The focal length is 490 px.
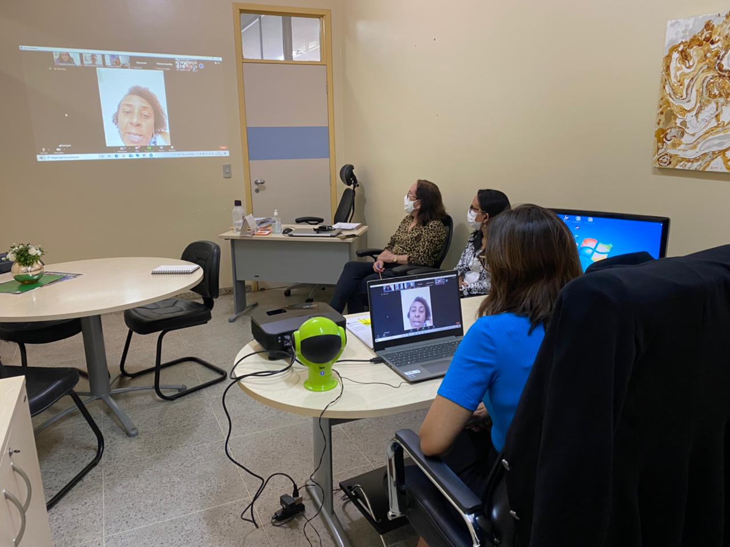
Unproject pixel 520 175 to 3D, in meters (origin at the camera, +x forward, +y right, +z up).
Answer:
(2.89, 0.91, 0.58)

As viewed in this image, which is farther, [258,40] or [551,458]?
[258,40]

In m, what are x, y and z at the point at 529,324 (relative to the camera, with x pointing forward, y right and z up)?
(1.13, 0.38, -0.12)

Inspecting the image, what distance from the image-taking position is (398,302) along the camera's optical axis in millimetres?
1630

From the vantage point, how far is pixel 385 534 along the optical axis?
1.85 m

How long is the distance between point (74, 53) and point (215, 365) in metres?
3.04

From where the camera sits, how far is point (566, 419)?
2.34 ft

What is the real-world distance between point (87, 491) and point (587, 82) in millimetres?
2954

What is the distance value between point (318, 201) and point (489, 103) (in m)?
2.48

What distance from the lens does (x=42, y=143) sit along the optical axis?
425 centimetres

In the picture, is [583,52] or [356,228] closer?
[583,52]

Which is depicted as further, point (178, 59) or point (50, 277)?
point (178, 59)

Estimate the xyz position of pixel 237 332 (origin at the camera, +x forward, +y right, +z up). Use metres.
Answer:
(3.96, -1.03, -0.48)

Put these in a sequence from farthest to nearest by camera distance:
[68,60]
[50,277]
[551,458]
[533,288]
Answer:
[68,60] > [50,277] > [533,288] > [551,458]

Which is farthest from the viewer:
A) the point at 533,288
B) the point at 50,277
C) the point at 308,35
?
the point at 308,35

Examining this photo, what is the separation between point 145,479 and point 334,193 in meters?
3.57

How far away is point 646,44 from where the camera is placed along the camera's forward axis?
2.10 m

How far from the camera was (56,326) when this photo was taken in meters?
2.71

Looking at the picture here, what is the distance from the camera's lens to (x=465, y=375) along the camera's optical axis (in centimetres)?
113

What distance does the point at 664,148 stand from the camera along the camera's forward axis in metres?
2.06

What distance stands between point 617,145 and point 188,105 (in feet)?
12.4

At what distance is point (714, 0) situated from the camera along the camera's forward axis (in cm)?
183

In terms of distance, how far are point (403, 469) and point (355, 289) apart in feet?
7.72
